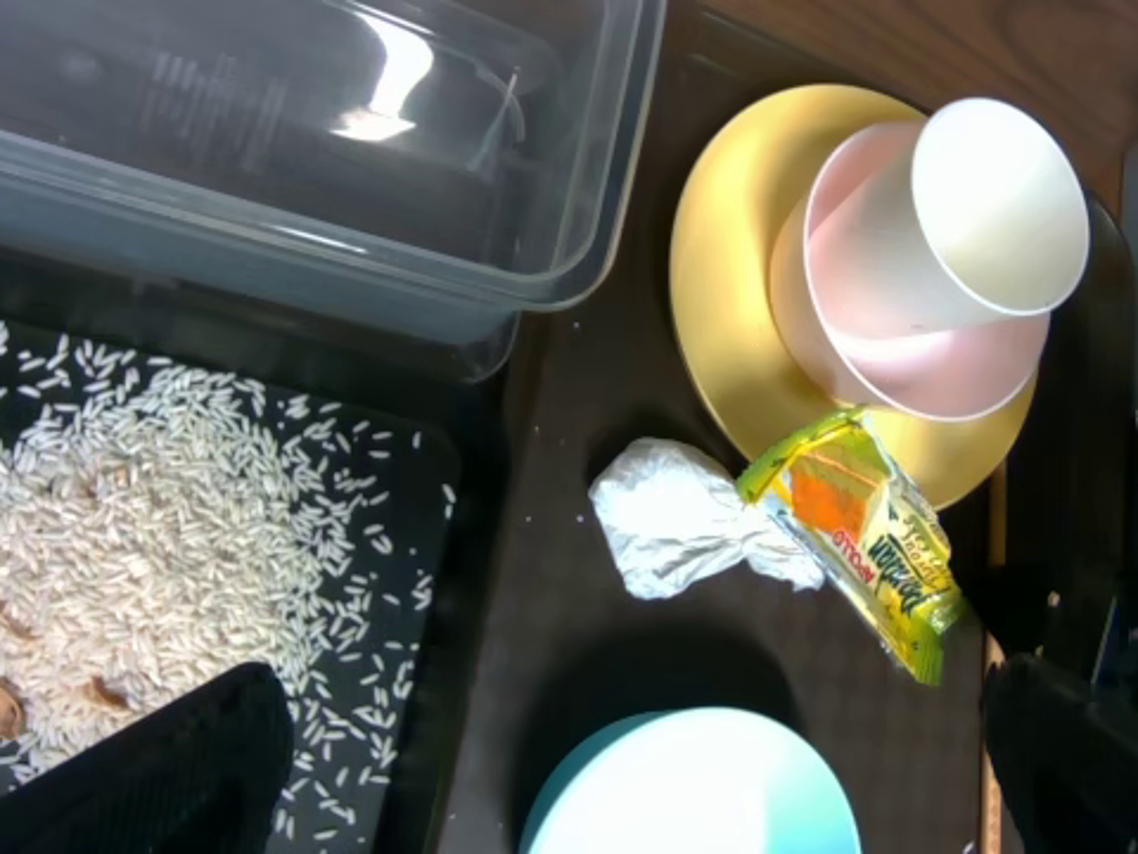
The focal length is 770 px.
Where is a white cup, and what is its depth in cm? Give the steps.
Location: (949, 250)
Endpoints: (811, 240), (1082, 193)
Span in pixels = sqrt((1082 - 811)^2 + (240 - 193)^2) = 275 px
Real span: about 9.4 cm
Depth = focal length * real span / span in pixels = 770 * 9.4 / 275 = 26.3 cm
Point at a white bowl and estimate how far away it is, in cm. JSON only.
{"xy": [698, 781], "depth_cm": 27.5}
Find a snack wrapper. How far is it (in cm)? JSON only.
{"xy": [828, 485], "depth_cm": 27.7}
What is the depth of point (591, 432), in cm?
28.9
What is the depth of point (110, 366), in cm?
23.7
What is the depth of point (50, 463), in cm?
22.8
